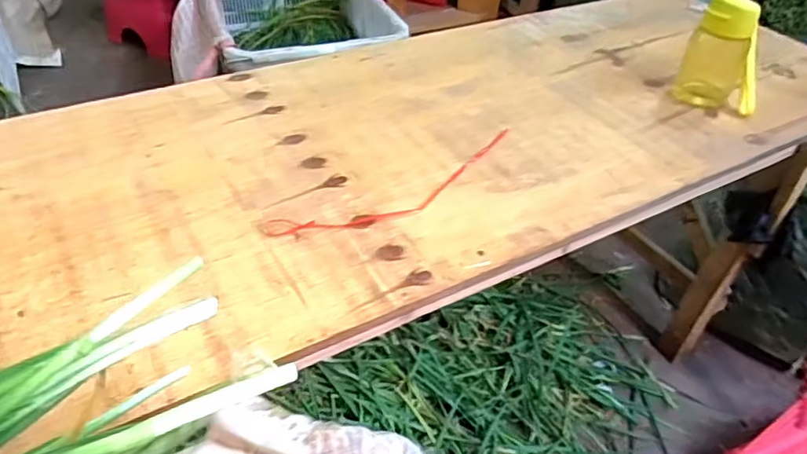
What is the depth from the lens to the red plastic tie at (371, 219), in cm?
63.5
